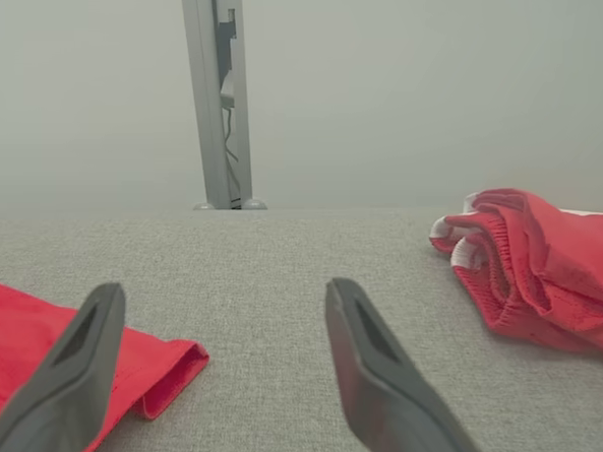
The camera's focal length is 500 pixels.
### In the actual world, the point at <167, 56> is how far from the point at <129, 232>?
34.0 cm.

### Quick one: depth of the point at <410, 380>?
8.2 cm.

### Tell me how much more distant the point at <167, 56> is than the point at <129, 232>.
24.6 cm.

### Now determine: the point at <519, 152> or the point at <94, 24>, which is farther from the camera?
The point at <519, 152>.

